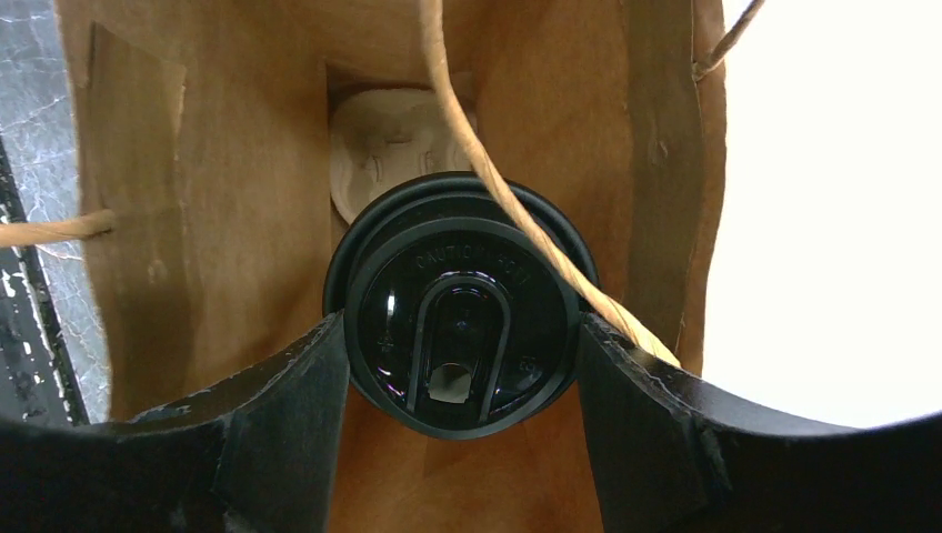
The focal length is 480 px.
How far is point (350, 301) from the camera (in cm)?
13.8
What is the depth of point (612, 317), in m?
0.132
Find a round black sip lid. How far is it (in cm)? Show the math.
Location: (452, 297)
Edge pixels: (360, 216), (530, 415)
Span in the image = √((530 − 360)² + (415 − 216)²) = 262 px
Physical span ≈ 8.0 cm
Depth = focal length × physical span ÷ span in the image = 480 × 8.0 ÷ 262 = 14.7 cm
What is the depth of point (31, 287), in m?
0.277
